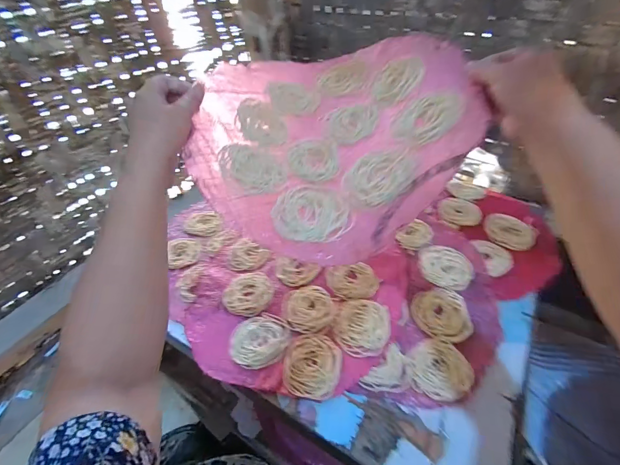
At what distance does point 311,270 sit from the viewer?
0.523m

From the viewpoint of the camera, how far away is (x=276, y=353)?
0.432 meters

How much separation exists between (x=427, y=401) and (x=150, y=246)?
0.346 m

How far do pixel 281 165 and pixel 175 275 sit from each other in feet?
0.939

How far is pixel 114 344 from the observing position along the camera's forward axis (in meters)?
0.266

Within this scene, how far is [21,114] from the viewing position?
1.882ft

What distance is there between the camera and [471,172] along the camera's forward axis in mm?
902

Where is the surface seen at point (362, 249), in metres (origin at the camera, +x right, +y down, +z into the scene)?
(0.052, 0.015, 0.320)

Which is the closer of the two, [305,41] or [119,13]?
[119,13]

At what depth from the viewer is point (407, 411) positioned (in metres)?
0.379

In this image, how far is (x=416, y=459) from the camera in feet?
1.141

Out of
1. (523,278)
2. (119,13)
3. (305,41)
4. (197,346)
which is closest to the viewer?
(197,346)

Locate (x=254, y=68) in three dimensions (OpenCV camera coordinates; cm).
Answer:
(-7.9, -23.5, 44.7)

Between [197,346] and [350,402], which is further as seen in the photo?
[197,346]

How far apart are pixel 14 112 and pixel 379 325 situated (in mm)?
716

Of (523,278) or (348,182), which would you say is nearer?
(348,182)

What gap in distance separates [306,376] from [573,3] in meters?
0.746

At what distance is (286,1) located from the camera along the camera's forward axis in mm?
785

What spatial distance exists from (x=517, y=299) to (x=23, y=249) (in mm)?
881

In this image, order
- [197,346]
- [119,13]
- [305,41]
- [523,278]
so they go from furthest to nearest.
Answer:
[305,41] > [119,13] > [523,278] > [197,346]

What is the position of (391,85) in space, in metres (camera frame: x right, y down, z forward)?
(0.105, -0.188, 0.400)

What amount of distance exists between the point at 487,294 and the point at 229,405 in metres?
0.509

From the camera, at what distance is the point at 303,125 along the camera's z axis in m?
0.418
